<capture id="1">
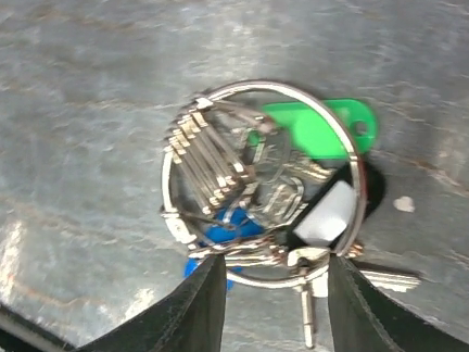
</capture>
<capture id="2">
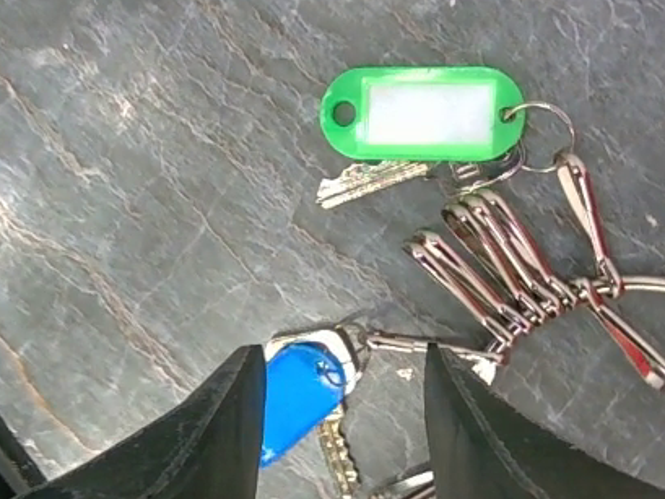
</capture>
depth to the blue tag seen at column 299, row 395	19.0 cm
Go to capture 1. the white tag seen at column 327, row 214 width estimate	1.5 cm
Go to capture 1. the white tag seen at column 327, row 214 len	2.9 cm
